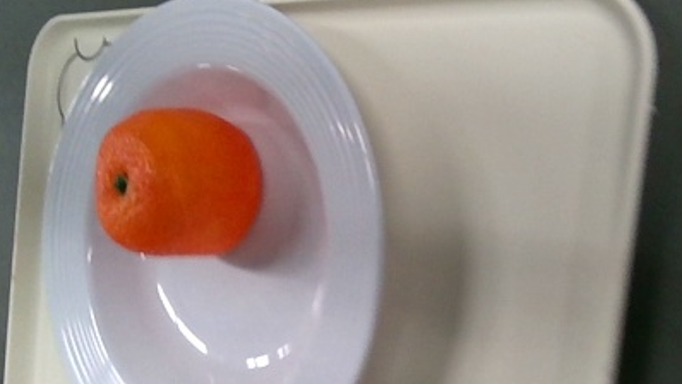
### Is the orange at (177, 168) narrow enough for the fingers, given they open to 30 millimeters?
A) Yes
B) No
B)

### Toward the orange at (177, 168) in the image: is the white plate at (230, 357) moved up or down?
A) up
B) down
A)

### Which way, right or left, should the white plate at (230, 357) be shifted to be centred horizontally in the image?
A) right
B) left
A)

